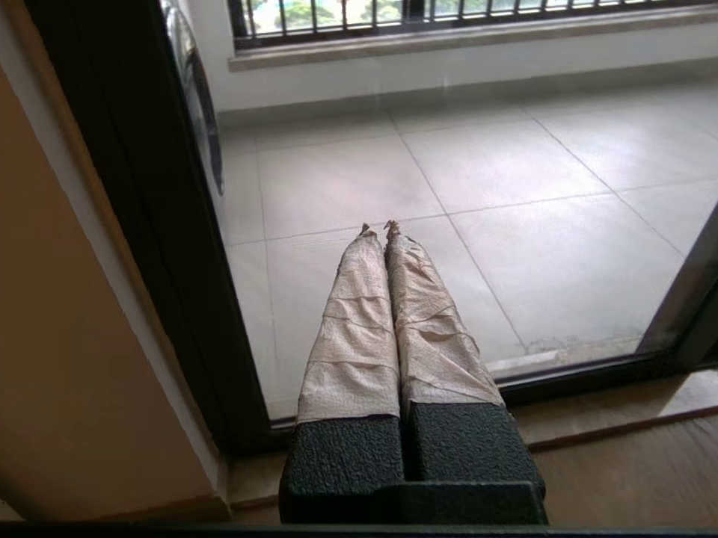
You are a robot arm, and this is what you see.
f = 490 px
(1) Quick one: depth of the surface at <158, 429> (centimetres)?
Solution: 75.0 centimetres.
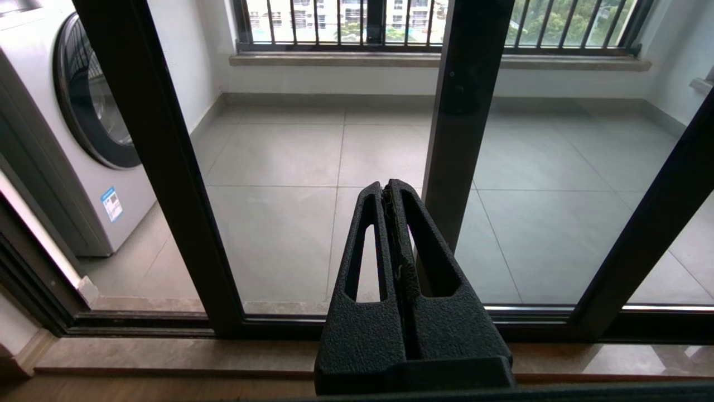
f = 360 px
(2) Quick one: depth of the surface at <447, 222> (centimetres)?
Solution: 61.4 centimetres.
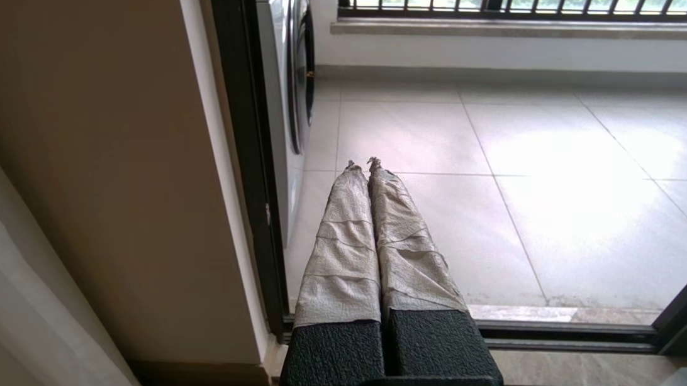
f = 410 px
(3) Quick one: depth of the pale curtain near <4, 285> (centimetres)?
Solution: 59.0 centimetres.
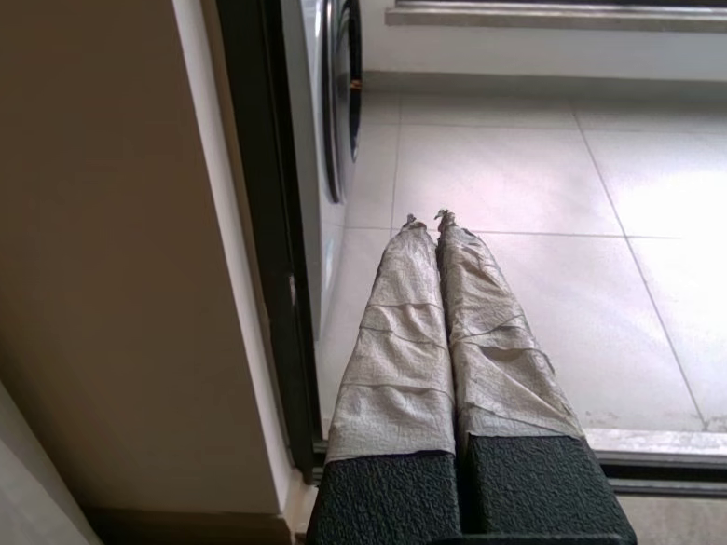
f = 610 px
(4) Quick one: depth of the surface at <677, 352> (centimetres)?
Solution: 135.9 centimetres.
